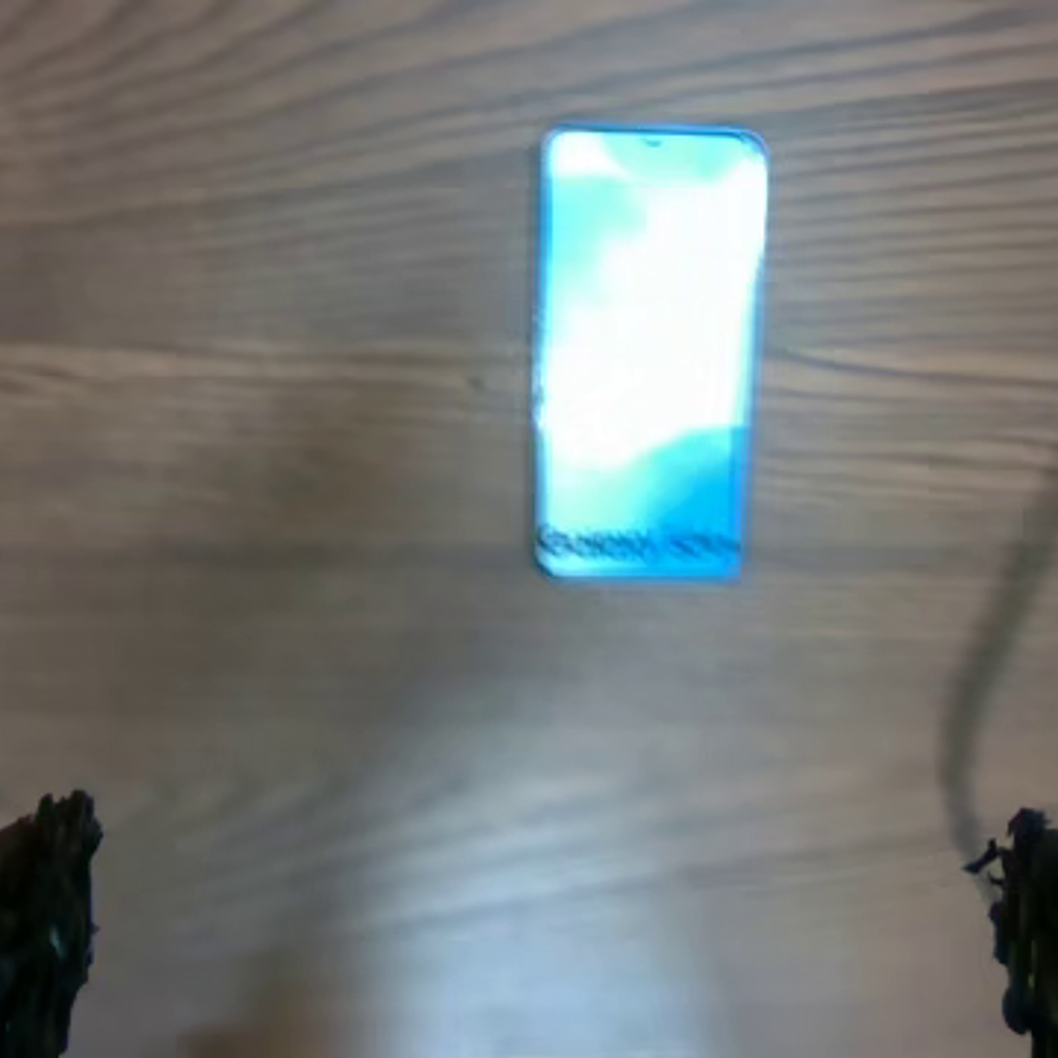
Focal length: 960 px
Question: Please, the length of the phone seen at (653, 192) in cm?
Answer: 15.6 centimeters

